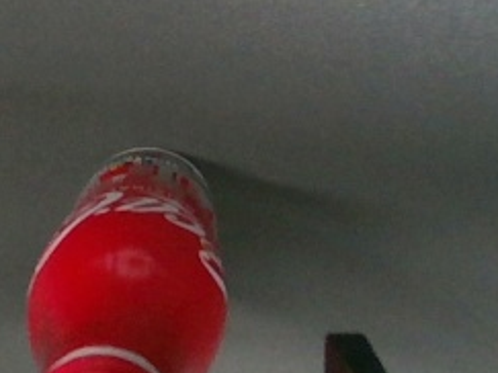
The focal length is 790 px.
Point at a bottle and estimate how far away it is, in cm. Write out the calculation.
Location: (130, 294)
Opposite edges: (32, 340), (213, 358)
Apparent size = √((213 - 32)² + (358 - 340)²) = 182 px
Real size ≈ 4.1 cm
Depth = focal length × real size / apparent size = 790 × 4.1 / 182 = 17.8 cm
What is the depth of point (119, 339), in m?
0.158
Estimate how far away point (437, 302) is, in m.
0.302
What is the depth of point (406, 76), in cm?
29.8
